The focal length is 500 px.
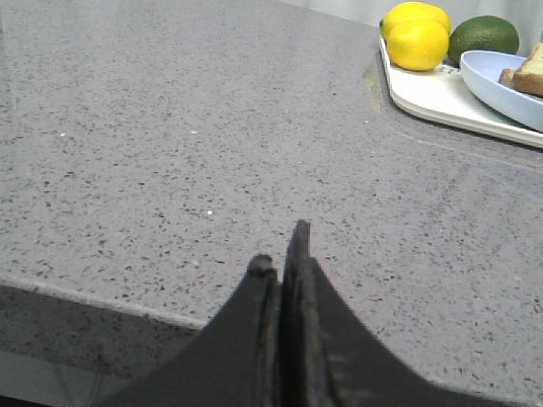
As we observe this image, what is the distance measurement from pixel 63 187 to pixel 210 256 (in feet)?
0.262

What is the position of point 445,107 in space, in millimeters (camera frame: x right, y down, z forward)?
(164, -90, 460)

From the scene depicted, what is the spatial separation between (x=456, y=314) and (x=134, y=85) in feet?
0.859

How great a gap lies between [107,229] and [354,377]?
17.2cm

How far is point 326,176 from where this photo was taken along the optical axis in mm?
301

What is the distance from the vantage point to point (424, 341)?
20.2cm

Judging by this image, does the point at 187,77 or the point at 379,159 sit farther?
the point at 187,77

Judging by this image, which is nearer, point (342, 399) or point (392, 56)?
point (342, 399)

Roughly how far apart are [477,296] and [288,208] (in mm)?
101

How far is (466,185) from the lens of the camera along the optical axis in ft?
1.082

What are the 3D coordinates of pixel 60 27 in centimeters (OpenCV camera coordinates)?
(-17.8, -14.9, 42.3)

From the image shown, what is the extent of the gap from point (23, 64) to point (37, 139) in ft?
0.357

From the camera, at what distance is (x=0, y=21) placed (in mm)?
404

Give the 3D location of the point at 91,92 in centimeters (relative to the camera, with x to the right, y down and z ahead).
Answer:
(-11.8, -7.3, 33.0)

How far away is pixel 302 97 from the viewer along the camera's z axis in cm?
40.6

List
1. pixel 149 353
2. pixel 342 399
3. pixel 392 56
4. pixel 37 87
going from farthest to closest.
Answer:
1. pixel 392 56
2. pixel 37 87
3. pixel 149 353
4. pixel 342 399

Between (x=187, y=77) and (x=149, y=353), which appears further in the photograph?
(x=187, y=77)

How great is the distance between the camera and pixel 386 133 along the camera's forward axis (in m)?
0.377

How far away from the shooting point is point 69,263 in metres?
0.198

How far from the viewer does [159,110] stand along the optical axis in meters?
0.330

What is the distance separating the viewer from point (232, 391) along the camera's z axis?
6.5 centimetres

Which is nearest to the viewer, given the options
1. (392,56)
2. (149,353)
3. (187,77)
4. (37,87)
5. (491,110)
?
(149,353)

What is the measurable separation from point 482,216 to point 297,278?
225 millimetres
